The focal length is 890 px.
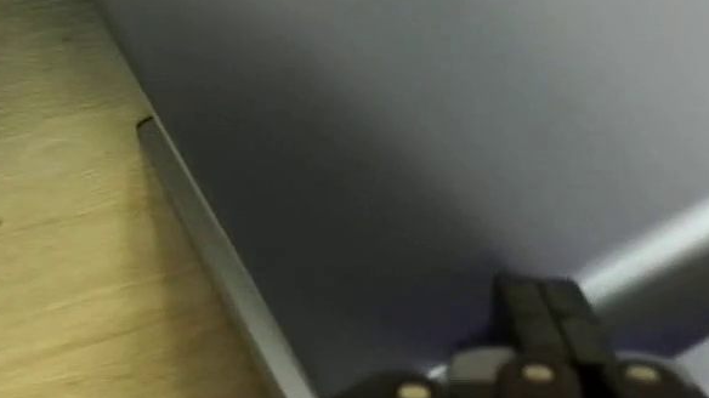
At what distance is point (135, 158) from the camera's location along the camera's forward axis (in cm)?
51.1

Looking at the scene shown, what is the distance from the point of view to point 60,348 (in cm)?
57.8

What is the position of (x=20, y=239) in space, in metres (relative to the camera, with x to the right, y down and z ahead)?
(-0.192, 0.024, 0.513)

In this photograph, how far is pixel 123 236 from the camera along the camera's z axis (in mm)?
545

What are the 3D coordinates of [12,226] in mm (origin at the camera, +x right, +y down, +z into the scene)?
(-194, 16, 506)

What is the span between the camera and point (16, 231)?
0.509 m

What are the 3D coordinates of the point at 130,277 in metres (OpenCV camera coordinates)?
(-0.143, 0.050, 0.568)

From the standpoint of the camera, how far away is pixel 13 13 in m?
0.434

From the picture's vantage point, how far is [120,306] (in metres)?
0.580

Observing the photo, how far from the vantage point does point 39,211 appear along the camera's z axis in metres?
0.507

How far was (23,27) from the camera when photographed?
439mm

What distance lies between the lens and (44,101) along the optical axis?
46.7 centimetres
